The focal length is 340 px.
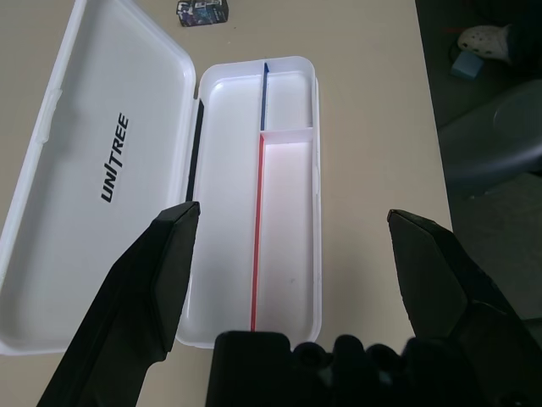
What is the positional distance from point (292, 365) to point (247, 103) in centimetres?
21.2

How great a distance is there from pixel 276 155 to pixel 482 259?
81.6 centimetres

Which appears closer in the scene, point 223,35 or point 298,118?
point 298,118

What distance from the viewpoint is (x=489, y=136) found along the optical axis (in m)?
0.347

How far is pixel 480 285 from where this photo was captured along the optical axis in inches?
3.02

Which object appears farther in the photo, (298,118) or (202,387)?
(298,118)

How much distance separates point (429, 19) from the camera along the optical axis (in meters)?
1.142

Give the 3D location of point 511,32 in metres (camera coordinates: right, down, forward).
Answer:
(0.692, -0.496, 0.949)

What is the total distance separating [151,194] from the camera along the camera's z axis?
0.205 m

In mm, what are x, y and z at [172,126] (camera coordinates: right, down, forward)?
(-67, -54, 230)

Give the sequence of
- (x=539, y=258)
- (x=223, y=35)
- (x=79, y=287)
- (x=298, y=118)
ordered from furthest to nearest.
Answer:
1. (x=539, y=258)
2. (x=223, y=35)
3. (x=298, y=118)
4. (x=79, y=287)

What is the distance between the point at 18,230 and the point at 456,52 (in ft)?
4.172

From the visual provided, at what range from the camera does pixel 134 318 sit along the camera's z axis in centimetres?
7.8

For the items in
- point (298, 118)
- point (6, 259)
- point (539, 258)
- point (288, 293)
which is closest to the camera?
point (6, 259)

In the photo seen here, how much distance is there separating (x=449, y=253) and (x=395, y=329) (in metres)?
0.107

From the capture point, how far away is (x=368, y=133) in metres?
0.222

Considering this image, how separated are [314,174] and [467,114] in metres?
0.277

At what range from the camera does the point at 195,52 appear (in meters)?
0.284

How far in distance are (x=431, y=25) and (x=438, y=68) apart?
0.596 feet

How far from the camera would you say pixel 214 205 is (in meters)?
0.221

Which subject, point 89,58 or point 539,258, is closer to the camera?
point 89,58

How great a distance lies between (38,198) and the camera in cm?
14.5

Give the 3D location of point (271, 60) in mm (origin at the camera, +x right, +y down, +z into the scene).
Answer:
(1, -106, 243)
